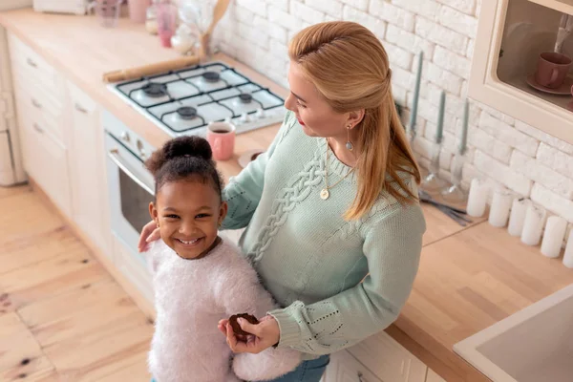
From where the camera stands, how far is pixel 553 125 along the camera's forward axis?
5.14ft

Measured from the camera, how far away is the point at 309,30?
147cm

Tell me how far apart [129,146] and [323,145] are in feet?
3.91

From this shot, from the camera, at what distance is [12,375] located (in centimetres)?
280

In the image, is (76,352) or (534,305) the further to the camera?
(76,352)

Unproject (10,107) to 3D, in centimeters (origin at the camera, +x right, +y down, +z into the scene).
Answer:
(-136, -41, 370)

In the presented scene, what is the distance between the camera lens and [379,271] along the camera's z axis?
1.55 metres

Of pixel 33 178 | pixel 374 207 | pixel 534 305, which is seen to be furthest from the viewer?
pixel 33 178

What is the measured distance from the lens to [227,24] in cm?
324

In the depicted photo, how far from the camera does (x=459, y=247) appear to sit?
206cm

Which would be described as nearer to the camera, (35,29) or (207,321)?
(207,321)

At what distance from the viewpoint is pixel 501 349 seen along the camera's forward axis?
175 centimetres

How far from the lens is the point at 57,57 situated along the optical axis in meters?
3.05

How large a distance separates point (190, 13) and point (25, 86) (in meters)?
0.90

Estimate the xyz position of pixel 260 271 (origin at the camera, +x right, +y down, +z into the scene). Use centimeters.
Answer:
(-6, 20, 184)

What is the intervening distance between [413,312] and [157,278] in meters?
0.63

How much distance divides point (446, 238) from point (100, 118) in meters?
1.46

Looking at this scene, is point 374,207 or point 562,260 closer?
point 374,207

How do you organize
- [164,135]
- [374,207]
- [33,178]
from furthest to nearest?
[33,178]
[164,135]
[374,207]

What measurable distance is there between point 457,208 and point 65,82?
172 centimetres

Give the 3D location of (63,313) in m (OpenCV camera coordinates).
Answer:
(-0.93, 0.51, 3.12)

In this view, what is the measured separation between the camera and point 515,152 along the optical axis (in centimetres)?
212

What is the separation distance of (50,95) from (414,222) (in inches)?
86.3
